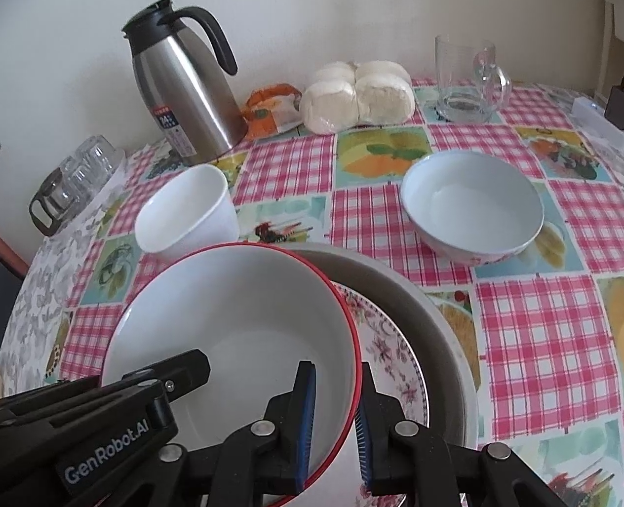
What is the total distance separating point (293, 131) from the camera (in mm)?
420

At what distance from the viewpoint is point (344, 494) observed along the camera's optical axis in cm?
12.5

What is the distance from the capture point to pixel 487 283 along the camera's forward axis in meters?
0.212

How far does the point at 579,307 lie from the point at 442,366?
152 mm

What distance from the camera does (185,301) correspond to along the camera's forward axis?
0.459 feet

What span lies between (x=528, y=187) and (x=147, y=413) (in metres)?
0.272

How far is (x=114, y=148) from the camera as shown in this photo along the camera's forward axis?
570 millimetres

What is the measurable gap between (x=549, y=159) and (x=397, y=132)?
19.6cm

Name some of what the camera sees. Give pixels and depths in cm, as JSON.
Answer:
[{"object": "single floral plate", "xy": [392, 362], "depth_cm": 15.9}, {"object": "counter", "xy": [545, 318], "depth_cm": 17.9}, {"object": "round patterned bowl", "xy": [471, 209], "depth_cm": 22.4}]

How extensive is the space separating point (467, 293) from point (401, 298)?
7.7cm

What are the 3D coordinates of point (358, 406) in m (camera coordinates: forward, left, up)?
(0.085, -0.014, -0.047)

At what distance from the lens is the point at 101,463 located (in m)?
0.040

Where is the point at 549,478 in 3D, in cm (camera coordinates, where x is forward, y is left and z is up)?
(11.0, -15.7, -14.3)

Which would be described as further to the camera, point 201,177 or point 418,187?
point 201,177

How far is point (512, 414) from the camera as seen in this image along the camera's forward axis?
149 millimetres

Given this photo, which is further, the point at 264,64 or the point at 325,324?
the point at 264,64

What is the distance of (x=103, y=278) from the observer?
0.354 m

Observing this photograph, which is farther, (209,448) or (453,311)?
(453,311)
